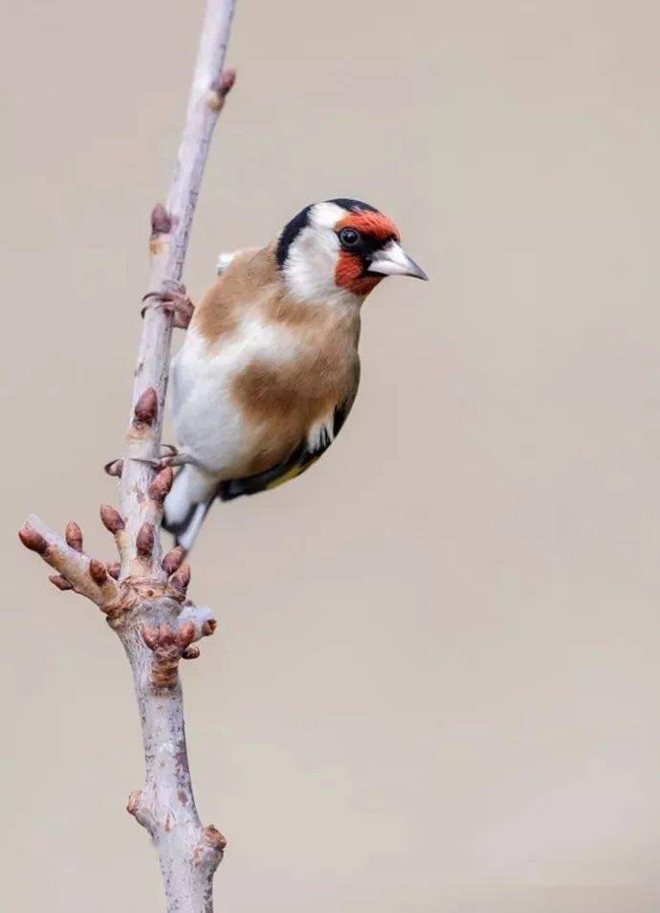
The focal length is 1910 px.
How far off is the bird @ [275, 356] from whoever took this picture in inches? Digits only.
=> 15.8
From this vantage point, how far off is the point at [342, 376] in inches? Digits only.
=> 16.0
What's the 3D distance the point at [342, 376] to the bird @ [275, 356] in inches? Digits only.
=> 0.6
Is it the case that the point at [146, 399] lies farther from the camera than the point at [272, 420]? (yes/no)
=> No
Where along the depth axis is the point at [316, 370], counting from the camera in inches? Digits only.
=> 15.9
